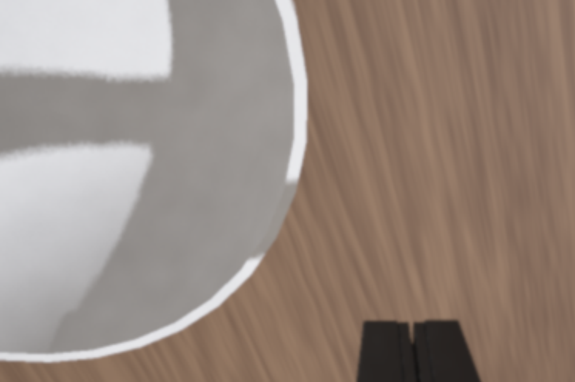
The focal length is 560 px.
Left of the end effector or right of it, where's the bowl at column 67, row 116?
Left

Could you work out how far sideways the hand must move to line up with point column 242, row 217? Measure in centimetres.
Left 4.6 centimetres

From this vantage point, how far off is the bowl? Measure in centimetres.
21.4 centimetres

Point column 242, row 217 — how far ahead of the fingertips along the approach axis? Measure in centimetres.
6.6 centimetres

